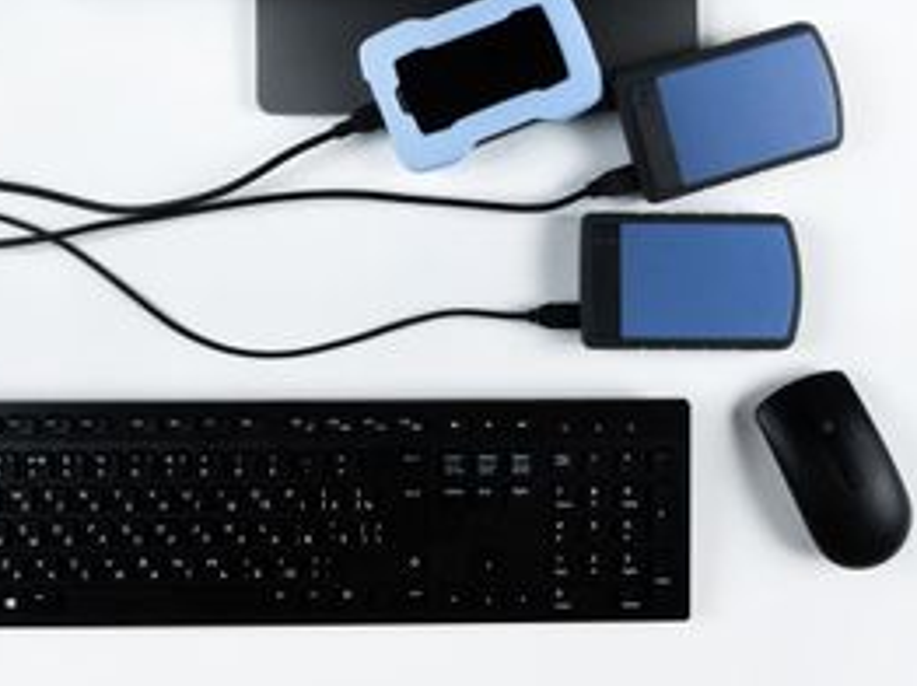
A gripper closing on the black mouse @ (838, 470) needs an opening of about 5.7 centimeters.
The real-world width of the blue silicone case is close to 7.2 centimeters.
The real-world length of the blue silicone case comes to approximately 12.2 centimeters.
